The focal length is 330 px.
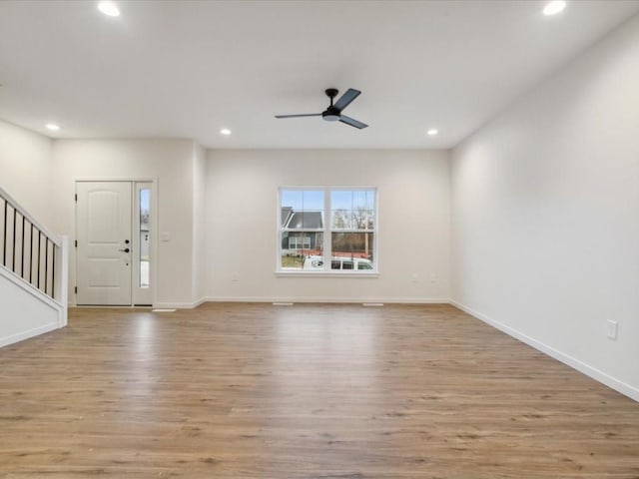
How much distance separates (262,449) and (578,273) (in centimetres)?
300

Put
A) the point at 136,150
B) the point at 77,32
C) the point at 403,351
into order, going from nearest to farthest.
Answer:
the point at 77,32
the point at 403,351
the point at 136,150

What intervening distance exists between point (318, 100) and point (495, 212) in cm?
276

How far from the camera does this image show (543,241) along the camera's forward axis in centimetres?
340

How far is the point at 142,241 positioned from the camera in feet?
17.9

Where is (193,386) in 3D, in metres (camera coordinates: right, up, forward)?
(-0.99, -1.15, 2.54)

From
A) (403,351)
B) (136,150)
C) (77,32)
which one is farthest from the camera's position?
(136,150)

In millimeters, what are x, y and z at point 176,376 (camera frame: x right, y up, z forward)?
(-1201, -1151, 2725)

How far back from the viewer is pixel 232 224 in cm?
599

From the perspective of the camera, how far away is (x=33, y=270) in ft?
16.4

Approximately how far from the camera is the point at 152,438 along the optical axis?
1862 mm

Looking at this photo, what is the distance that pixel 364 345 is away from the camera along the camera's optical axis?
3535mm

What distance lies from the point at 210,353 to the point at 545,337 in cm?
345

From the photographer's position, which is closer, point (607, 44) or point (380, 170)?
point (607, 44)

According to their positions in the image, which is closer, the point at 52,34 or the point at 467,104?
the point at 52,34

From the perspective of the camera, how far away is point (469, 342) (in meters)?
3.70

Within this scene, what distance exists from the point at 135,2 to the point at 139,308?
446 cm

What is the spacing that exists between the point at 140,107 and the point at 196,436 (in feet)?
12.8

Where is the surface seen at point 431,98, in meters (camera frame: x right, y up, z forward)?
(1.31, 1.65, 3.80)

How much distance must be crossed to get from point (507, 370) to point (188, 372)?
9.22 ft

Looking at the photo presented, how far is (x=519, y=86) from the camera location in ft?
11.5

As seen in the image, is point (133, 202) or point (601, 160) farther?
point (133, 202)

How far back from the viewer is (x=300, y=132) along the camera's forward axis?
4988mm
